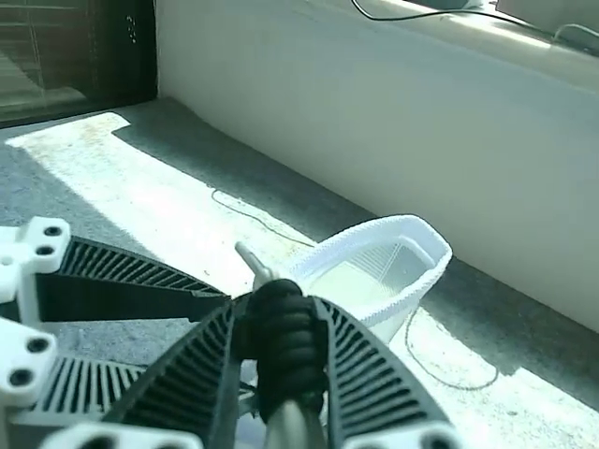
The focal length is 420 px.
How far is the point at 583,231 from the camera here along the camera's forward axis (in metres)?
0.45

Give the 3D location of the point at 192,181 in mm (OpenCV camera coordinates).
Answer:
(-167, -61, 597)

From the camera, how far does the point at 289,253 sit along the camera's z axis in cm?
50.5

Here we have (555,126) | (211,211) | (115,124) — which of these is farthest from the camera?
(115,124)

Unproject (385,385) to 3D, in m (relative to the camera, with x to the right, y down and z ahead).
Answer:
(0.015, 0.033, 0.088)

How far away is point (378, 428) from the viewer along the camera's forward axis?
77 millimetres

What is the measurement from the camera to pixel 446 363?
410 mm

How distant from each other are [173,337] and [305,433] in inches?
12.64

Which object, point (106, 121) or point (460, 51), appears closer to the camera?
point (460, 51)

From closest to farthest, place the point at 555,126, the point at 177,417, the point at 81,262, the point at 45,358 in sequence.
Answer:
1. the point at 177,417
2. the point at 45,358
3. the point at 81,262
4. the point at 555,126

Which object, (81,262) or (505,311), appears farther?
(505,311)

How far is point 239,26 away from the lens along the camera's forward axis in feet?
2.04

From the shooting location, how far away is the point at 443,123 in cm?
49.6

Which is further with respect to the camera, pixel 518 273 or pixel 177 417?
pixel 518 273

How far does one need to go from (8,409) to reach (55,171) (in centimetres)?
53.7

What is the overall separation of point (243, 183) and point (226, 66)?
0.20 m

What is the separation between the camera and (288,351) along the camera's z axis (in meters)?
0.11

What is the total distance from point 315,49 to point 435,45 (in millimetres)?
167

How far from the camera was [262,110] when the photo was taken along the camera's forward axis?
2.167 feet

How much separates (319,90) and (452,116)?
0.620 ft

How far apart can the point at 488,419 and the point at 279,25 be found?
52.8 centimetres

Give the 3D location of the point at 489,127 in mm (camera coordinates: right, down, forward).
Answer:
(197, -107, 465)

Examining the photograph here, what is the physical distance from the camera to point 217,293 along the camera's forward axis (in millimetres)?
175
